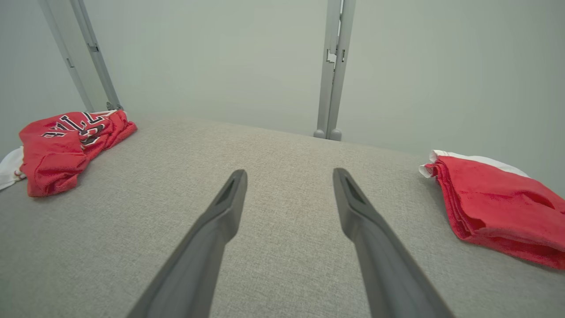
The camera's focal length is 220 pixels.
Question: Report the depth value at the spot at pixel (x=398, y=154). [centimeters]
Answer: 39.5

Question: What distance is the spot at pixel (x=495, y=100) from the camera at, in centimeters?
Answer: 57.4

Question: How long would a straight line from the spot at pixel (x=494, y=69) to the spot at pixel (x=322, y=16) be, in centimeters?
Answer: 47.1

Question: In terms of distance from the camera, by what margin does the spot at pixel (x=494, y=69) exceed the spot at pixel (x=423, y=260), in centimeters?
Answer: 32.6

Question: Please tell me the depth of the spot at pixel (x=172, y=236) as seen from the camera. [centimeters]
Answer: 23.6

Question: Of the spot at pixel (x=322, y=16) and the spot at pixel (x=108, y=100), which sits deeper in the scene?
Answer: spot at pixel (x=108, y=100)

